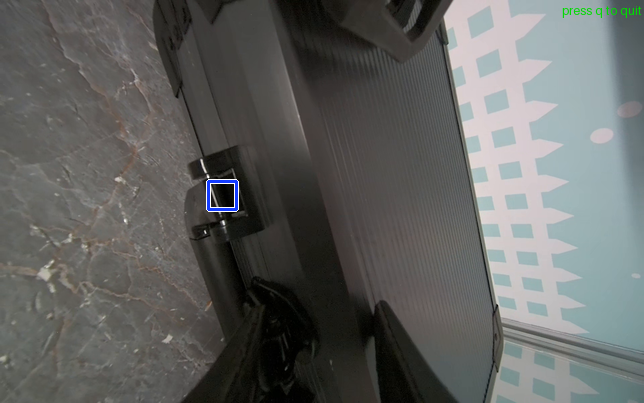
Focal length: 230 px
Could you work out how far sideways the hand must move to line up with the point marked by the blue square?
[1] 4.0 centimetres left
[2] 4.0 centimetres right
1

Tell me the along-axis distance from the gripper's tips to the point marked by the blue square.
2.2 centimetres

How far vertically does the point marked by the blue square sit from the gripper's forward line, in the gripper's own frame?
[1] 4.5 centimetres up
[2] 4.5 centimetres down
1

